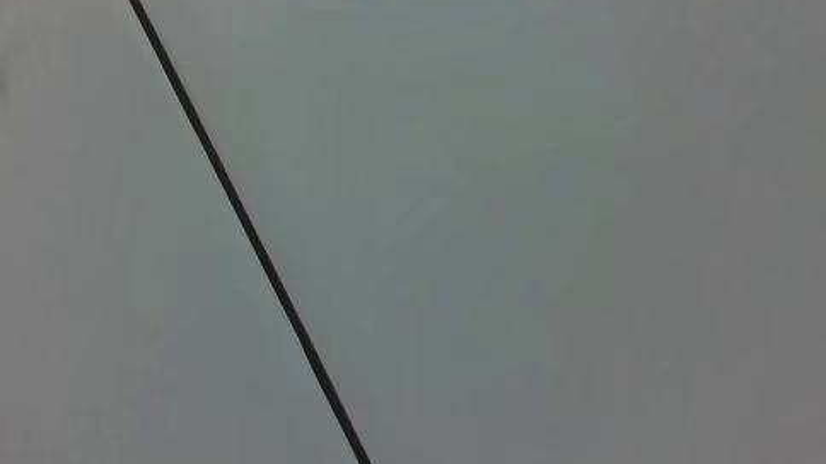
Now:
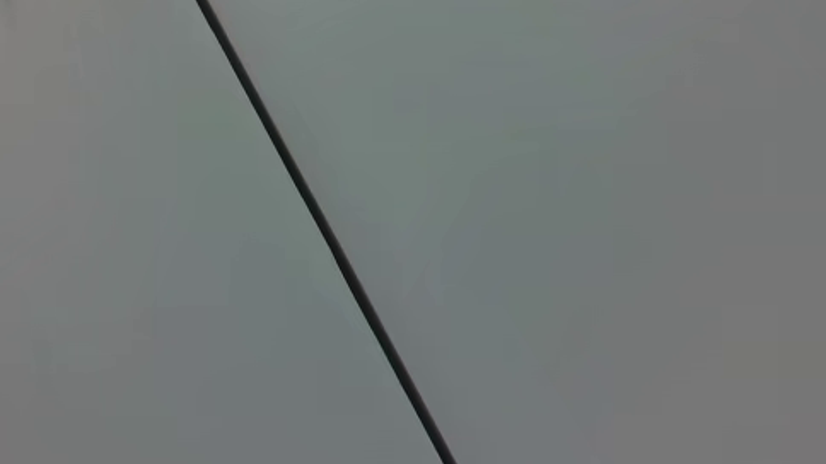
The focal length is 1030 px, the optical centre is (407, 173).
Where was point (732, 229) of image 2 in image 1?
[672, 328]
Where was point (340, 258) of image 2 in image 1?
[307, 349]
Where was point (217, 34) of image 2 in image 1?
[199, 136]
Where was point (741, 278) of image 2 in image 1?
[679, 375]
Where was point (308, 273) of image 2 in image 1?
[276, 363]
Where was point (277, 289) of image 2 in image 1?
[247, 377]
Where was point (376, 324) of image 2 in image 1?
[339, 413]
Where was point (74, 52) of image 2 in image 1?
[65, 150]
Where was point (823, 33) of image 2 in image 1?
[756, 146]
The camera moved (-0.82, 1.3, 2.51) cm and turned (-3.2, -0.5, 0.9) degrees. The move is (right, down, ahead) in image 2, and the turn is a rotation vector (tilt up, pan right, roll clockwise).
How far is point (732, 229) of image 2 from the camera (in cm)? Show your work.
Same point in image 1: (672, 328)
Lens distortion: small
Without the rotation = (672, 328) rotated by (3.2, 0.5, -0.9) degrees = (682, 266)
Shift in x = 682 - 732 = -50 px
Pixels from centre = 682 - 407 = 275 px
Depth = (focal length * move right - pixels from centre * move ahead) / shift = (1030 * (-0.82) - 275 * 2.51) / (-50) = (-844.6 - 690.25) / (-50) = -1534.85 / (-50) = 30.7 cm
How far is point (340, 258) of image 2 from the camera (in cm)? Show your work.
Same point in image 1: (307, 349)
Lens distortion: small
Without the rotation = (307, 349) rotated by (3.2, 0.5, -0.9) degrees = (319, 292)
Shift in y = 292 - 258 = 34 px
Pixels from centre = 292 - 173 = 119 px
Depth = (focal length * move down - pixels from centre * move ahead) / shift = (1030 * 1.3 - 119 * 2.51) / 34 = (1339 - 298.69) / 34 = 1040.31 / 34 = 30.6 cm
